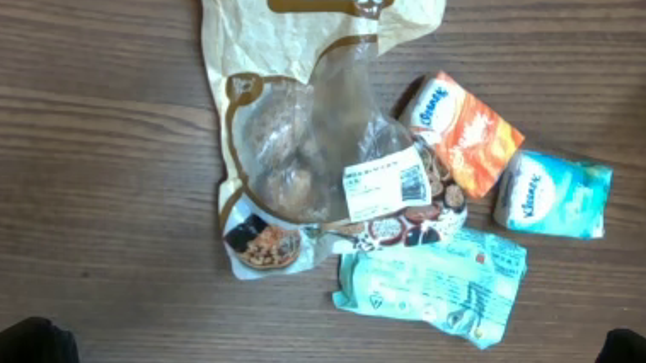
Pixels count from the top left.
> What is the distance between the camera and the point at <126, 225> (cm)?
32.9
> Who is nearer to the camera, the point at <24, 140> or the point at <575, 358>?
point at <24, 140>
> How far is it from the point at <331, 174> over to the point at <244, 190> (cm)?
5.3
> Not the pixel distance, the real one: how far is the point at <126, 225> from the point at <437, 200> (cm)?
18.3
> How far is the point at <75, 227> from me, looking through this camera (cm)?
32.3
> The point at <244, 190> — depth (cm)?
32.5
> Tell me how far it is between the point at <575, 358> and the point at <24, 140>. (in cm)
39.5
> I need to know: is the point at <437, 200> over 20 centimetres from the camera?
yes
